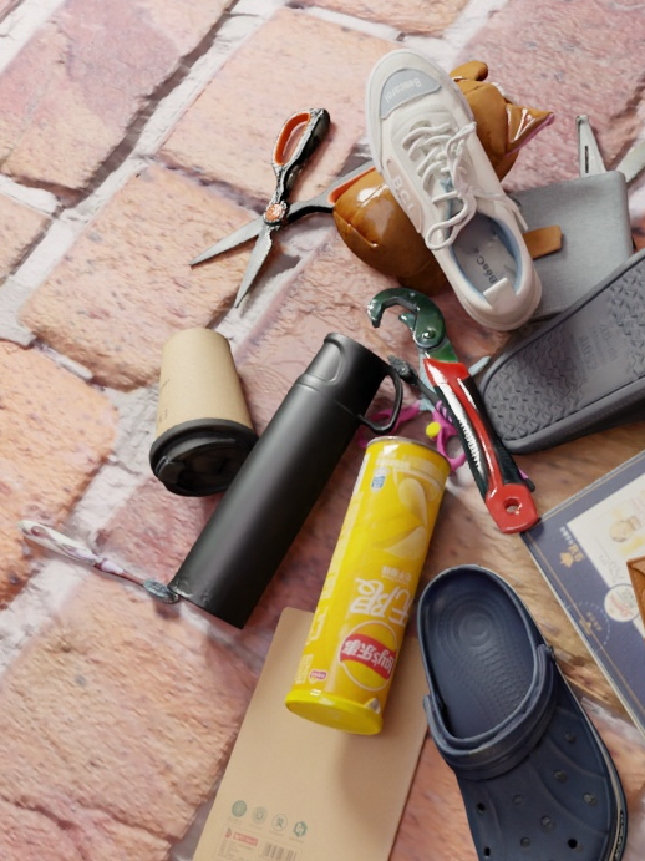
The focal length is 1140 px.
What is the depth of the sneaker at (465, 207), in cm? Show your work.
Opposite edges: (382, 57), (518, 327)
True size across the view ≈ 23.4 cm
Size in the image = √((518 - 382)² + (327 - 57)²) = 302 px
Distance = focal length · true size / size in the image = 1140 · 23.4 / 302 = 88.3 cm
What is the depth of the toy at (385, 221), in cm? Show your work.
Opposite edges: (385, 275), (549, 112)
True size across the view ≈ 20.0 cm
Size in the image = √((549 - 385)² + (275 - 112)²) = 231 px
Distance = focal length · true size / size in the image = 1140 · 20.0 / 231 = 98.7 cm
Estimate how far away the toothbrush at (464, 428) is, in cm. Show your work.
Opposite edges: (393, 356), (485, 497)
True size across the view ≈ 13.4 cm
Size in the image = √((485 - 393)² + (497 - 356)²) = 168 px
Distance = focal length · true size / size in the image = 1140 · 13.4 / 168 = 90.9 cm
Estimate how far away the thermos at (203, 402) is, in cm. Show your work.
Opposite edges: (212, 329), (190, 496)
True size across the view ≈ 14.3 cm
Size in the image = √((212 - 190)² + (496 - 329)²) = 168 px
Distance = focal length · true size / size in the image = 1140 · 14.3 / 168 = 97.0 cm
